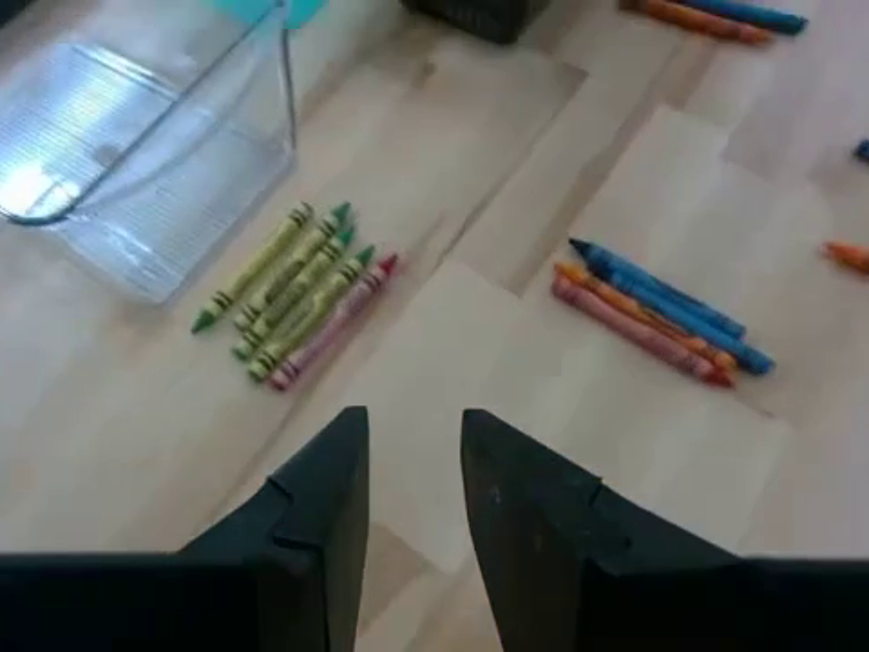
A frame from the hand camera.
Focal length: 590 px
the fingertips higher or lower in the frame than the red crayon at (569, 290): lower
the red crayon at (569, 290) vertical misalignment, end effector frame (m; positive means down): 0.024
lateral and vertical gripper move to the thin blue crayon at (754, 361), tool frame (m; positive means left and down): -0.167, 0.048
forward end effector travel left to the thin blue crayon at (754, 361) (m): 0.148
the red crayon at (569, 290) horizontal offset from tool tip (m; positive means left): -0.090
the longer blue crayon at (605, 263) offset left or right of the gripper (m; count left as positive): -0.109
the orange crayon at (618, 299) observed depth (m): 0.282
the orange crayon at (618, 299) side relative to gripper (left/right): right
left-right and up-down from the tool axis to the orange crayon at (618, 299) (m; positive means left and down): -0.112, 0.027
